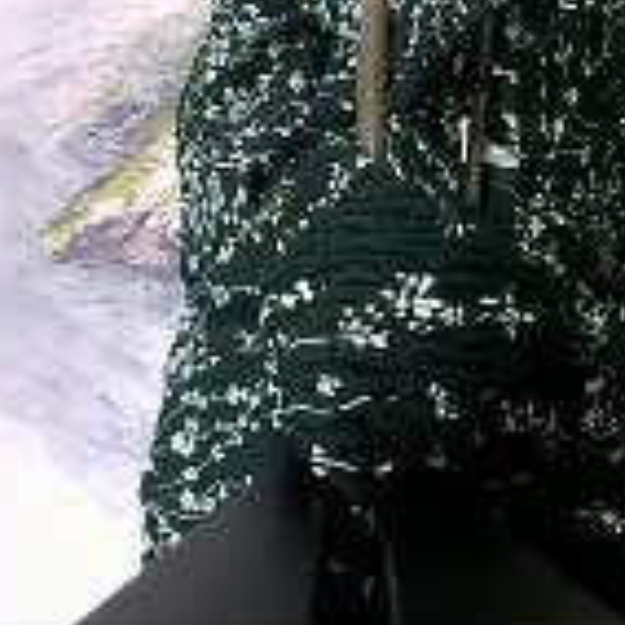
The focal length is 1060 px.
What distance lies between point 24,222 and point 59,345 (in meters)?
0.084

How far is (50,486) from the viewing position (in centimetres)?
56.8

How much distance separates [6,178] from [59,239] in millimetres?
60

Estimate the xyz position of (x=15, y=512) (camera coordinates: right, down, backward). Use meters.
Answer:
(-0.158, 0.106, -0.569)

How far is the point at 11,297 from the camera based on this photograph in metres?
0.612

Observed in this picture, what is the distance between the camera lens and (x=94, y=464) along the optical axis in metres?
0.565

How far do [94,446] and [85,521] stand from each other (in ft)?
0.128

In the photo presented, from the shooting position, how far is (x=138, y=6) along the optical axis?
0.651 metres

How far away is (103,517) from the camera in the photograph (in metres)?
0.554

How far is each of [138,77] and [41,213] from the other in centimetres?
10.0

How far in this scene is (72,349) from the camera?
589mm

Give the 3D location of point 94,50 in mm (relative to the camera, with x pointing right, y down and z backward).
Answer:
(-134, -162, -651)

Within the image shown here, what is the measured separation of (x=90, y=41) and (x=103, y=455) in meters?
0.261

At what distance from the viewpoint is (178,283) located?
0.584 meters

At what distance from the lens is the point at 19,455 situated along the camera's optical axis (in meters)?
0.579

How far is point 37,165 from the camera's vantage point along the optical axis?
2.088 ft

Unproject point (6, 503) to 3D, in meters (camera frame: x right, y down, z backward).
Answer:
(-0.163, 0.102, -0.572)

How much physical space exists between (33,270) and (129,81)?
128 millimetres
